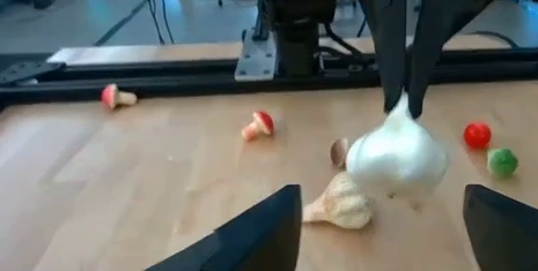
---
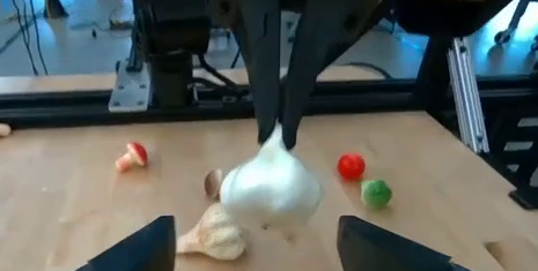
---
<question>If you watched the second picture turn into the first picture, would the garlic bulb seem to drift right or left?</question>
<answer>Right.</answer>
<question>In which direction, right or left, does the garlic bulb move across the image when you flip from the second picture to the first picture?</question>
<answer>Right.</answer>
